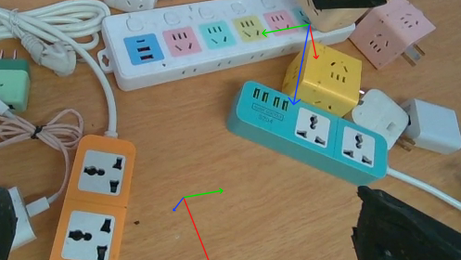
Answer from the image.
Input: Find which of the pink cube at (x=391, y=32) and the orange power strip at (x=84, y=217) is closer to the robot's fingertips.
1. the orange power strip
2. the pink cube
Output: 1
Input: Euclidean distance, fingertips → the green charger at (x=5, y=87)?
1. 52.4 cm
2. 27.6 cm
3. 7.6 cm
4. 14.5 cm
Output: 2
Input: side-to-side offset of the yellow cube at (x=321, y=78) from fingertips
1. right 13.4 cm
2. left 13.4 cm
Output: 1
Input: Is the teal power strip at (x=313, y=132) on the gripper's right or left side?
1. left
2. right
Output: 2
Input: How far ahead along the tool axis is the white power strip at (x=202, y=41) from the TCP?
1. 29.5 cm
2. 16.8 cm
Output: 1
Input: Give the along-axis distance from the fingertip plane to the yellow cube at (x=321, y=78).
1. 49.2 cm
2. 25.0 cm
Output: 2
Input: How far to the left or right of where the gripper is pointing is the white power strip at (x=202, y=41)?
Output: Right 1.9 cm.
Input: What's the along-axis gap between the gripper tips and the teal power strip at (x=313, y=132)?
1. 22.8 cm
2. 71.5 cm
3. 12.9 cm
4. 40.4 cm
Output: 1
